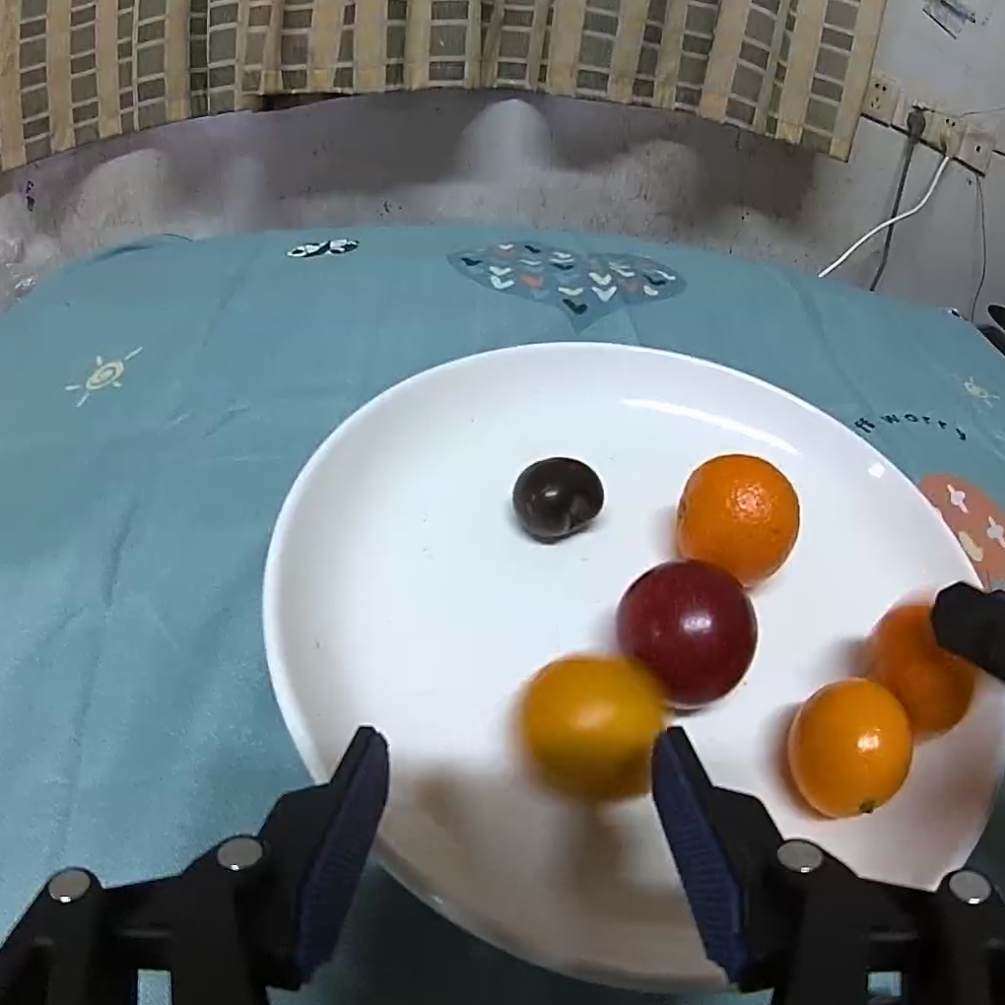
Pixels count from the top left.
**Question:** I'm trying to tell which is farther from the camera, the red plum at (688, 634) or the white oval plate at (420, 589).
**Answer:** The white oval plate, it's more distant.

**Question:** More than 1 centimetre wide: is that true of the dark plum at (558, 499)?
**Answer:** Yes

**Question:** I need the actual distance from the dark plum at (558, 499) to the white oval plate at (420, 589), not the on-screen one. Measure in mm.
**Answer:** Around 56 millimetres.

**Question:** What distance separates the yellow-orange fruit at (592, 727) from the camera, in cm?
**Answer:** It's 13.6 centimetres away.

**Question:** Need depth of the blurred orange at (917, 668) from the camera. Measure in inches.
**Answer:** Estimated at 5.8 inches.

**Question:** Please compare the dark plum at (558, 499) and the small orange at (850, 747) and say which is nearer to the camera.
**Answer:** The small orange is closest.

